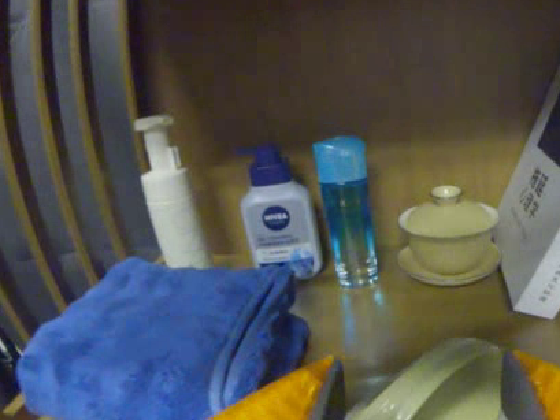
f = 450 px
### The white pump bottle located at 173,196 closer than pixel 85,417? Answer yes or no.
No.

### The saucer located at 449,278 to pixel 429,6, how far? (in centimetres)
27.7 cm.

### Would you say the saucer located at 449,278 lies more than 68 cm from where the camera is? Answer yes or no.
No.

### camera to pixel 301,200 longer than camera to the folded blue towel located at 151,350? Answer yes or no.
Yes.

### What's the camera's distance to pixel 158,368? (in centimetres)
21.7 cm.

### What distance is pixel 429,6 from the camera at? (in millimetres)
351 mm.

